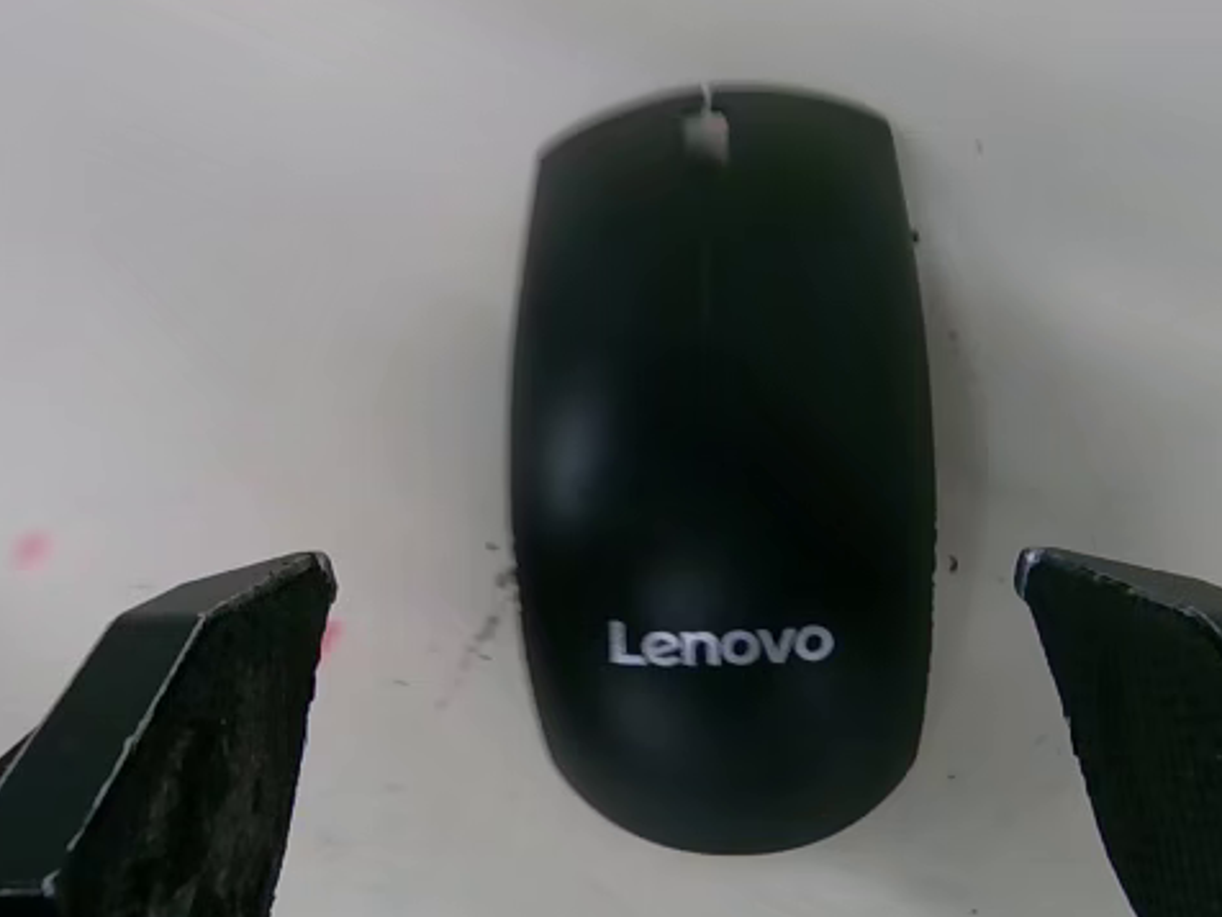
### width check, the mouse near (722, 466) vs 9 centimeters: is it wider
no

